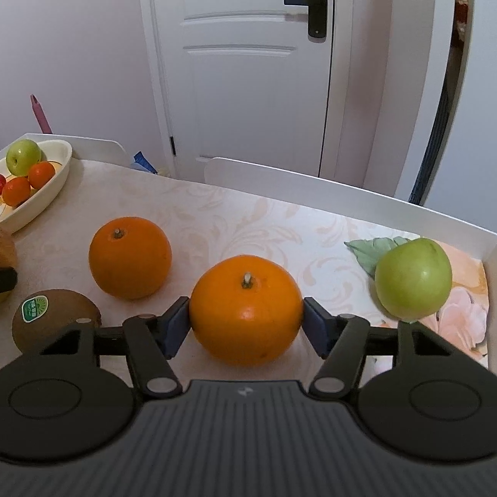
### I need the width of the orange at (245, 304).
It measures about 5.1 cm.

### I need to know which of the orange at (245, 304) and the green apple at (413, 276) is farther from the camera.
I'd go with the green apple.

